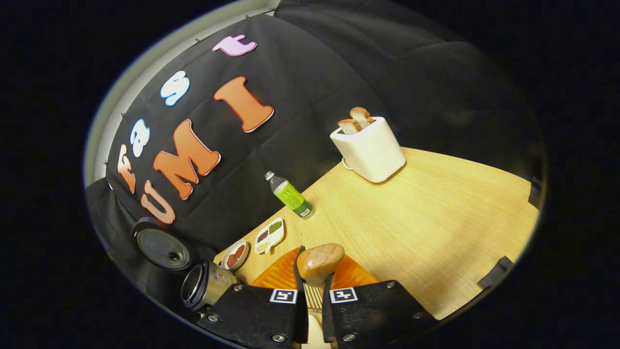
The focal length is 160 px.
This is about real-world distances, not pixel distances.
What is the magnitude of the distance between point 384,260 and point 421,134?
664mm

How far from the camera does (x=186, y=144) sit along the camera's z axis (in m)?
0.532

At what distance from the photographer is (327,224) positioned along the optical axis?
405mm

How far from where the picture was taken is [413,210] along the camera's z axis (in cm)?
25.1

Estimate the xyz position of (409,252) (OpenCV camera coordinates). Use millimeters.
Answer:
(162, 140, 190)

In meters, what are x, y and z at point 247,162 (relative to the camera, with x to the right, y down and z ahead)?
(-0.285, -0.078, 0.644)

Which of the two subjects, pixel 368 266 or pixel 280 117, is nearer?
pixel 368 266

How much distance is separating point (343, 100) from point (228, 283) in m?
0.897

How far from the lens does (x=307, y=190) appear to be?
689 mm

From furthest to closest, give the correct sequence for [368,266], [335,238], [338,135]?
1. [338,135]
2. [335,238]
3. [368,266]

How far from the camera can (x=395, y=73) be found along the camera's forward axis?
1.376ft

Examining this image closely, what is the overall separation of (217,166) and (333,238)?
59.6 centimetres

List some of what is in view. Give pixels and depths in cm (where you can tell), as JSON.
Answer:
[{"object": "table", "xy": [426, 218], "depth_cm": 21.5}, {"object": "white toaster", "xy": [370, 148], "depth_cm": 32.7}, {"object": "shiny metal cup", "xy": [203, 286]}, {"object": "wooden spoon", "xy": [319, 261], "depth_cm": 8.9}, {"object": "green-labelled bottle", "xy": [290, 196], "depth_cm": 45.9}]

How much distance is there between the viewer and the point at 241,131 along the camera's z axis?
593 mm

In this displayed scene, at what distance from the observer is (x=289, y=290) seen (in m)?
0.067

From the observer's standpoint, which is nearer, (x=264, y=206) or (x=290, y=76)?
(x=290, y=76)

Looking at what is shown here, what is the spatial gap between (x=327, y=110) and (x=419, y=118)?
427mm

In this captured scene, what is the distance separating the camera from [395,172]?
15.11 inches
